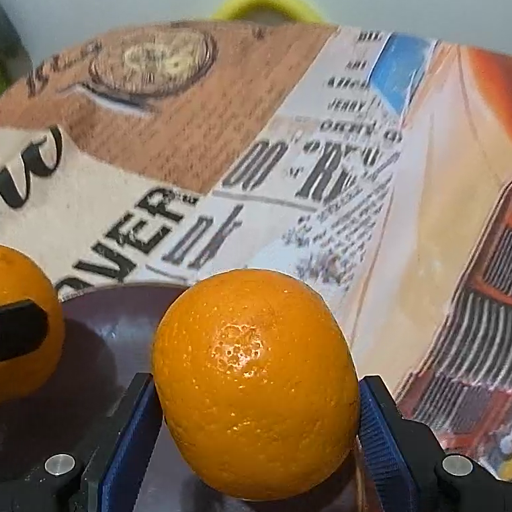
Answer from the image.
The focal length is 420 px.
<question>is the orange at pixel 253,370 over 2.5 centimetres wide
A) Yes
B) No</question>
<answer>A</answer>
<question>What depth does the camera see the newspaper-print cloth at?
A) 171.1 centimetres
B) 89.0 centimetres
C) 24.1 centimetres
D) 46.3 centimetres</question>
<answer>C</answer>
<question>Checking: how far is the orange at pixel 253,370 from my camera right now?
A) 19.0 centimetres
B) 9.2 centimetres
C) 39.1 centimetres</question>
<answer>B</answer>
